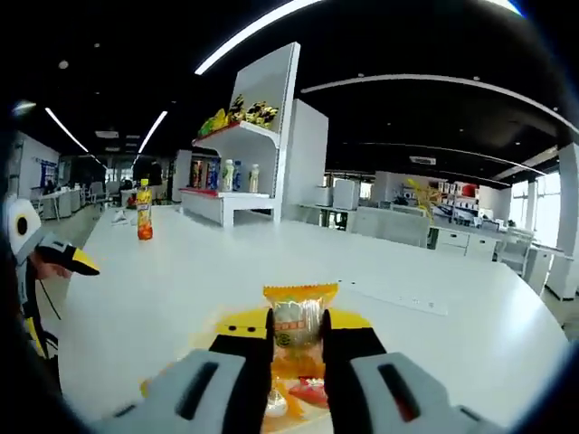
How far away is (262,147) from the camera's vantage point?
3.649ft

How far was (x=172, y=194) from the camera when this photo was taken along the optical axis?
18.555 ft

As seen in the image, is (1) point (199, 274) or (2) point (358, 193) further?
(2) point (358, 193)

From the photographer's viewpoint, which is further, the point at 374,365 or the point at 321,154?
the point at 321,154

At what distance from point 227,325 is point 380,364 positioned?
70 millimetres

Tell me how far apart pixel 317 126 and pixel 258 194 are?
2.840m

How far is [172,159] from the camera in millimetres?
5578

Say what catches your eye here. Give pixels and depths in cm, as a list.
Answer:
- white table (180, 289): 31.1 cm

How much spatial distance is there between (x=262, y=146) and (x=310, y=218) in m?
2.270

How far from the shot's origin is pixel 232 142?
1134 millimetres

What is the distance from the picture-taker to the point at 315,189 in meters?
2.803

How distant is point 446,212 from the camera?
5426mm

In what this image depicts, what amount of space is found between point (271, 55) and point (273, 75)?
263mm

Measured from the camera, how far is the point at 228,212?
887 mm

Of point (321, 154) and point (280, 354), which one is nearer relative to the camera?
point (280, 354)

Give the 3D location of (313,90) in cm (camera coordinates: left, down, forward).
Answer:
(-27.4, -224.7, 281.8)

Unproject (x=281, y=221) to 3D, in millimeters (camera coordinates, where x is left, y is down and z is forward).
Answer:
(104, 21, 1222)

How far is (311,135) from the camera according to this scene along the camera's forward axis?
3152 millimetres
